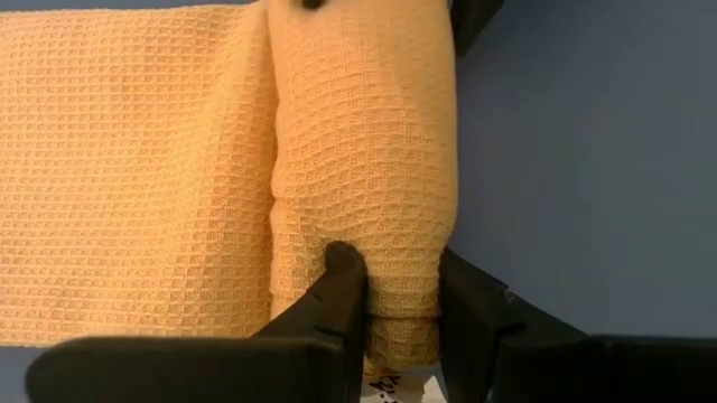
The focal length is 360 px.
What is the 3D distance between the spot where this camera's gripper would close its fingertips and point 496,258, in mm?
31

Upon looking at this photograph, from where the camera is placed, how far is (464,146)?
0.375 feet

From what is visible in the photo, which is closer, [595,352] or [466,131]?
[595,352]

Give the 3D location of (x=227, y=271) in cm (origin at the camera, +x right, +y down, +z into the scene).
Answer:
(-3.9, 1.9, 10.5)

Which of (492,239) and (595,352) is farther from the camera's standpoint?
(492,239)

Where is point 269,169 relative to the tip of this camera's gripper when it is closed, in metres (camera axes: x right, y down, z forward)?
(-0.039, -0.031, 0.003)

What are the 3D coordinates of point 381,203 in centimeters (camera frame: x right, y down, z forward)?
(0.5, -0.1, 9.1)

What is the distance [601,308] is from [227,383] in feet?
0.365

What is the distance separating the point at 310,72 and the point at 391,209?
0.044 meters

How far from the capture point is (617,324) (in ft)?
0.350

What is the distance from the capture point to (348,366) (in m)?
0.068

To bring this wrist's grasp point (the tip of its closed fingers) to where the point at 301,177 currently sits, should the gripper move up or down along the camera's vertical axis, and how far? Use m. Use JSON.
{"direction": "up", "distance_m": 0.027}

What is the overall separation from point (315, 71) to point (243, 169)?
1.41 inches

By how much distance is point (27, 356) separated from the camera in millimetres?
113

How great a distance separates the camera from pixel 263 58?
0.372ft

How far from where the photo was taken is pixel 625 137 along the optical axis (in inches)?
4.41

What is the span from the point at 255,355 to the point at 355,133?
68mm

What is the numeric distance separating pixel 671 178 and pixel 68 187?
0.621 feet

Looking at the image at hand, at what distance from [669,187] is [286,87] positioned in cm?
12.0

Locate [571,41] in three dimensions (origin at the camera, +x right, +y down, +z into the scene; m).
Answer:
(0.068, -0.053, 0.116)

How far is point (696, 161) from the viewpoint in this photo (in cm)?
11.0

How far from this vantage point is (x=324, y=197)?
0.317ft

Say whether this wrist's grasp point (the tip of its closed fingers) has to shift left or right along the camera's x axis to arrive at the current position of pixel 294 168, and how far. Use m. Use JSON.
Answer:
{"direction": "left", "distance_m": 0.029}

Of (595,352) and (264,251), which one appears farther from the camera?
(264,251)

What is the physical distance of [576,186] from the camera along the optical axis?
111 millimetres
